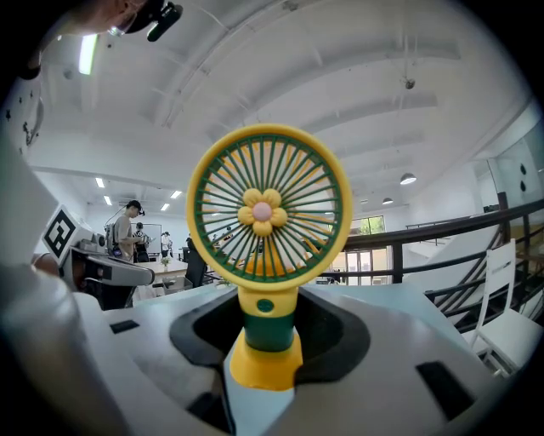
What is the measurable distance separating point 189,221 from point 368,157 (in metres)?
5.43

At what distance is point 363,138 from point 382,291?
4434 millimetres

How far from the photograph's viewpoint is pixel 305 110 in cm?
230.8

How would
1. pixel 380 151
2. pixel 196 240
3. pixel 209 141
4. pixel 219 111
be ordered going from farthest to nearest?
1. pixel 380 151
2. pixel 209 141
3. pixel 219 111
4. pixel 196 240

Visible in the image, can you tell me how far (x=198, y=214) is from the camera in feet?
0.21

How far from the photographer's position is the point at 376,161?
12.129 feet

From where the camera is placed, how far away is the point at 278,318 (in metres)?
0.07

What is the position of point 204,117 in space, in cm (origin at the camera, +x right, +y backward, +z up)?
(-140.5, -207.3, 219.1)

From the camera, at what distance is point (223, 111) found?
2041 millimetres

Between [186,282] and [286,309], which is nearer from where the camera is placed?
[286,309]

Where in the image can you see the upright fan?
(269, 204)

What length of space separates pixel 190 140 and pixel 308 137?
3597 mm

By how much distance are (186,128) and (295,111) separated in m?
2.44

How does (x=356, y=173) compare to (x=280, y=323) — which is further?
(x=356, y=173)

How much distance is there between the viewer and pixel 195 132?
7.728 ft

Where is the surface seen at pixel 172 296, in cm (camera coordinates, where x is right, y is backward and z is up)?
(-58.2, -57.9, -43.4)

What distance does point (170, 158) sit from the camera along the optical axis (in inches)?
99.14

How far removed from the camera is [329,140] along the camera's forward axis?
3.23m
